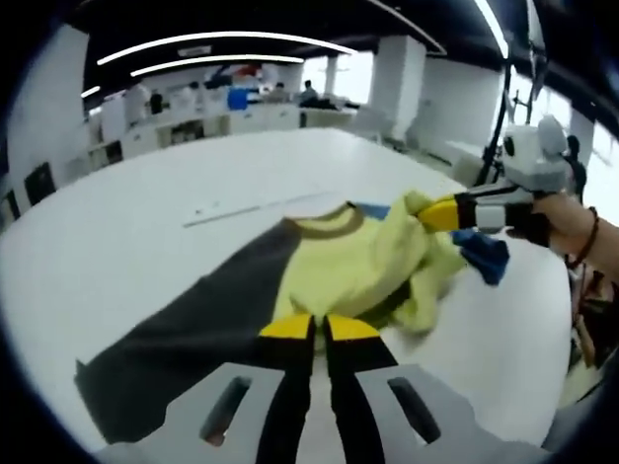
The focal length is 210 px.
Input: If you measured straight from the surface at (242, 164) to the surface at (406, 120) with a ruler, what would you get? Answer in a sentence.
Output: The surface at (242, 164) and the surface at (406, 120) are 393.3 cm apart.
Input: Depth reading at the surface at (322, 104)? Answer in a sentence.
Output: The distance between the lens and the surface at (322, 104) is 227.7 cm.
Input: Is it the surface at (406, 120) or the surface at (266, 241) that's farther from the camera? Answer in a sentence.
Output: For the surface at (406, 120) versus the surface at (266, 241), the deeper object is the surface at (406, 120).
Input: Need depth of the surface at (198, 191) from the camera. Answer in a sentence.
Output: Along the camera's viewing axis, the surface at (198, 191) is 37.2 cm out.
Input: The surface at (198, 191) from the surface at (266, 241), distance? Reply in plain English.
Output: Straight-line distance, the surface at (198, 191) to the surface at (266, 241): 21.5 cm.
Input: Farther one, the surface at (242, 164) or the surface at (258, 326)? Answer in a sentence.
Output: For the surface at (242, 164) versus the surface at (258, 326), the deeper object is the surface at (242, 164).
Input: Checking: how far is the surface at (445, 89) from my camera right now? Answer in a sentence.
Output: The distance between the lens and the surface at (445, 89) is 275.1 cm.
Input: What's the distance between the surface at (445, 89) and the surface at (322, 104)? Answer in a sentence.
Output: In the real scene, the surface at (445, 89) and the surface at (322, 104) are separated by 283.1 cm, point to point.
